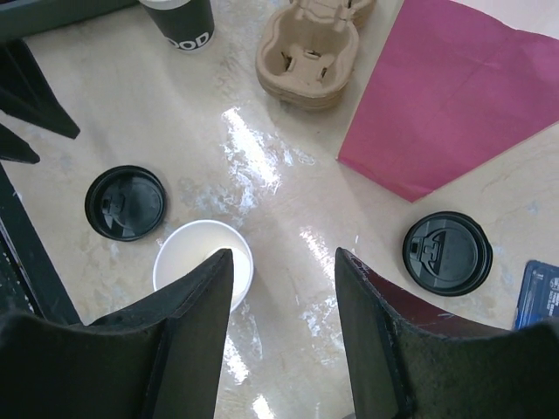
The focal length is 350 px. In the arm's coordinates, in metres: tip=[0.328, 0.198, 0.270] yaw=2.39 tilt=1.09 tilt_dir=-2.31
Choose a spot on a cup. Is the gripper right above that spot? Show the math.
Cup: pixel (185, 21)
Spot straight below the gripper: (288, 276)
Offset right in the image ≈ -0.118 m
Offset up in the image ≈ 0.283 m
Image right, in the arm's axes = (cos(yaw), sin(yaw)) = (cos(2.39), sin(2.39)) = (-0.731, 0.683)
Image up, in the arm's axes = (-sin(yaw), cos(yaw)) = (-0.683, -0.731)
Move = offset right * image right + offset up * image up = -0.118 * (-0.731, 0.683) + 0.283 * (-0.683, -0.731) = (-0.107, -0.287) m
Target = tip + move = (0.328, 0.198) + (-0.107, -0.287) = (0.221, -0.089) m
Length of the move = sqrt((-0.107)^2 + (-0.287)^2) = 0.306 m
Lined up (within 0.02 m)? 0.306 >= 0.02, so no
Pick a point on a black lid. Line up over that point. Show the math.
Black lid: pixel (447, 249)
Spot straight below the gripper: (288, 276)
Offset right in the image ≈ 0.177 m
Offset up in the image ≈ 0.030 m
Image right, in the arm's axes = (cos(yaw), sin(yaw)) = (cos(2.39), sin(2.39)) = (-0.731, 0.683)
Image up, in the arm's axes = (-sin(yaw), cos(yaw)) = (-0.683, -0.731)
Move = offset right * image right + offset up * image up = 0.177 * (-0.731, 0.683) + 0.030 * (-0.683, -0.731) = (-0.150, 0.099) m
Target = tip + move = (0.328, 0.198) + (-0.150, 0.099) = (0.178, 0.297) m
Length of the move = sqrt((-0.150)^2 + 0.099^2) = 0.180 m
Lined up to begin with (within 0.02 m)? 0.180 >= 0.02, so no
